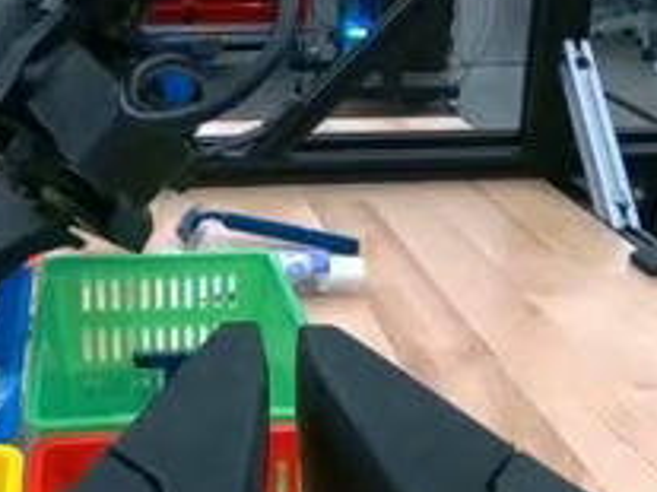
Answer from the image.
Q: I'm checking: the spot at x=220, y=366 further than 19 centimetres from the camera? Reply YES or NO.
A: NO
Q: How far would I have to move to get from the spot at x=363, y=319 to the spot at x=230, y=182 in a straight line? Roughly is fine. Spell it out.
A: Twenty-three centimetres
Q: Measure the straight-line distance from the spot at x=157, y=484 to the spot at x=537, y=157. Roughly is fine. Spell it out.
A: Seventy-seven centimetres
Q: Which is closer: the spot at x=157, y=484, the spot at x=537, y=157?
A: The spot at x=157, y=484
Q: How long would a straight line from the spot at x=36, y=55 to the spot at x=220, y=366 be? Roughly is fine. Spell it out.
A: Thirty centimetres
